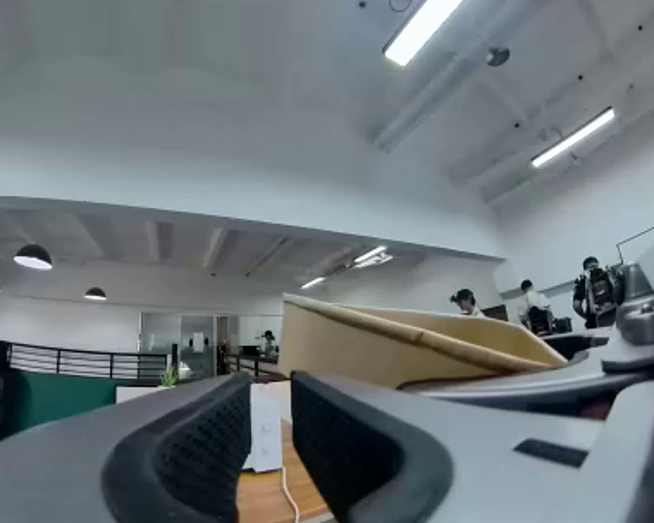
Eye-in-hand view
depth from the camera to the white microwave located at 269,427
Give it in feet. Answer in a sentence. In camera coordinates, the white microwave located at 269,427 has a depth of 2.6 ft.
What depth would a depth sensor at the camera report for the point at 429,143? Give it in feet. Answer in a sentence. The range from the camera to the point at 429,143 is 11.4 ft.
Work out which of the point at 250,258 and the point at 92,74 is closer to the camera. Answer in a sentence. In this photo, of the point at 250,258 and the point at 92,74, the one closer to the camera is the point at 92,74.
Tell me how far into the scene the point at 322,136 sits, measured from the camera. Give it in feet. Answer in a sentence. The distance between the lens and the point at 322,136 is 8.9 ft.
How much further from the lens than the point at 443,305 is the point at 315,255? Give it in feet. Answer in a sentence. Depth-wise, the point at 315,255 exceeds the point at 443,305 by 2.9 ft.
